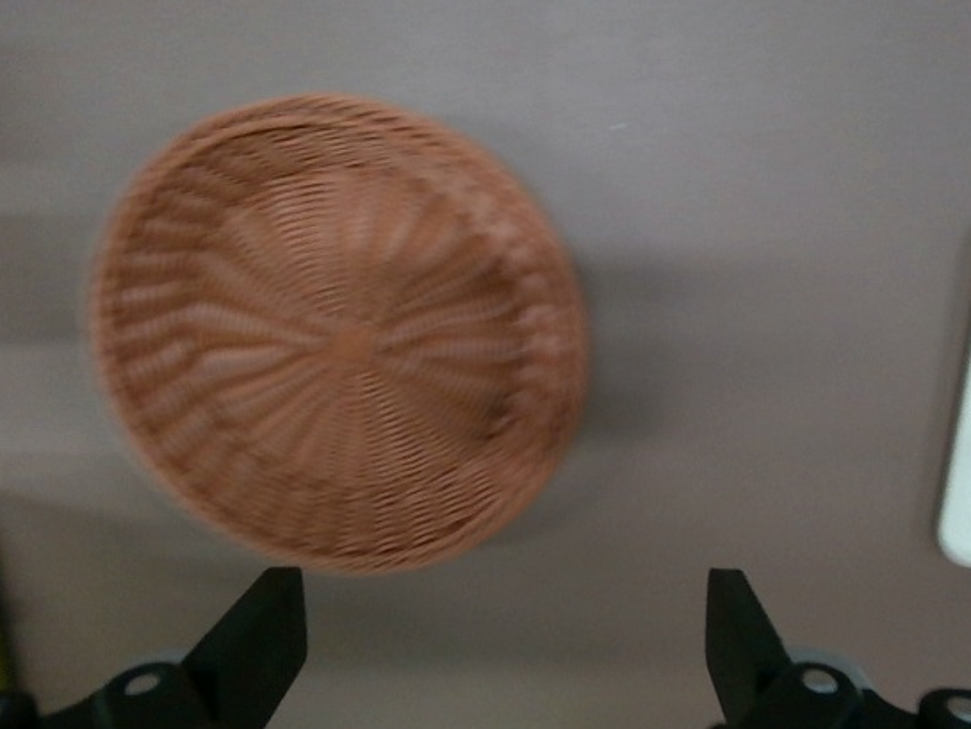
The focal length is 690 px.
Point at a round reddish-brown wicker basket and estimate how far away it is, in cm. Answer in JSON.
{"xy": [337, 318], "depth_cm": 44.7}
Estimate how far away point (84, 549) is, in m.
0.505
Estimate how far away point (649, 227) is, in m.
0.444
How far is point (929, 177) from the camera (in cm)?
43.7
